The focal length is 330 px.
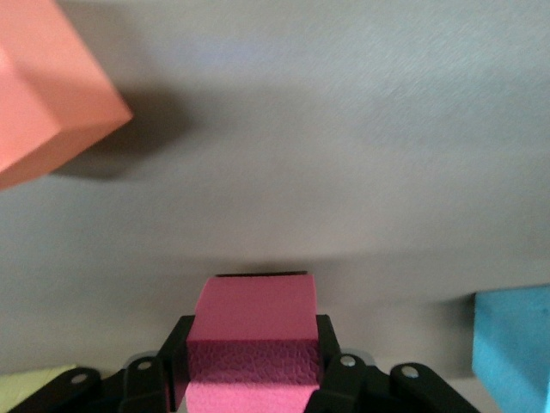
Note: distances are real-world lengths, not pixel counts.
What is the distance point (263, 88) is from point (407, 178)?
0.088 m

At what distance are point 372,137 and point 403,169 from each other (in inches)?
0.95

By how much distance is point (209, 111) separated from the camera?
0.541 ft

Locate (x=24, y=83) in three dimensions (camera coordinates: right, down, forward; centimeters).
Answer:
(-8.4, -4.2, 11.0)

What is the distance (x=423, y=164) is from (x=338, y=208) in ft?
0.161

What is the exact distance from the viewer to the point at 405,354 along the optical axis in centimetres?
21.0

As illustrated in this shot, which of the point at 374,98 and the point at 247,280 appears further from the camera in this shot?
the point at 247,280

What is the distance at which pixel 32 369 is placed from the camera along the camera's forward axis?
21.8 cm

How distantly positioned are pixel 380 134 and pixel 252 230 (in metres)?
0.084

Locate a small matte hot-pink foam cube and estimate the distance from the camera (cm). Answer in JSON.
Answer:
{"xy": [253, 331], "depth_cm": 13.8}

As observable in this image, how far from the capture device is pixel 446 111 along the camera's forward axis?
0.536ft

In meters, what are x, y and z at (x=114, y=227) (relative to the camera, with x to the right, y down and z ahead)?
(-0.091, 0.011, 0.185)

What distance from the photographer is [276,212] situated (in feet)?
0.595

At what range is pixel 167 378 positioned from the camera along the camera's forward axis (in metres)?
0.116

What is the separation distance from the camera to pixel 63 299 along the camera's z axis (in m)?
0.201

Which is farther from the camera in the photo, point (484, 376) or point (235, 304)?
point (484, 376)

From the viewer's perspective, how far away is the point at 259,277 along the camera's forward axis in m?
0.188
